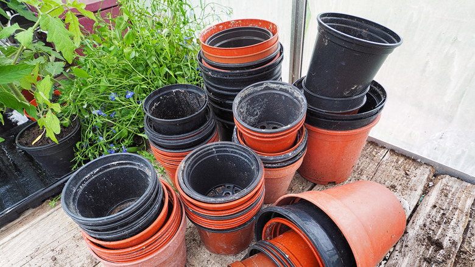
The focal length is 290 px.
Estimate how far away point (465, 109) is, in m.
0.634
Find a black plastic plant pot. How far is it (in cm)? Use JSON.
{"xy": [111, 191], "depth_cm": 58.2}
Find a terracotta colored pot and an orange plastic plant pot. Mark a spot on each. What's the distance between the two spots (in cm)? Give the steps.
Terracotta colored pot: at (148, 242), depth ≈ 47.6 cm
Orange plastic plant pot: at (142, 233), depth ≈ 47.0 cm
Difference across the image ≈ 1.9 cm
Depth difference = 47.6 − 47.0 = 0.6 cm
Distance = √(difference across the image² + depth difference²) = √(1.9² + 0.6²) = 2.0 cm
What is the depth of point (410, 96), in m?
0.702
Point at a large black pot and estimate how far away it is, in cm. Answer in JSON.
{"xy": [347, 54], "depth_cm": 53.3}
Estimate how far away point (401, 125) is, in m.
0.761
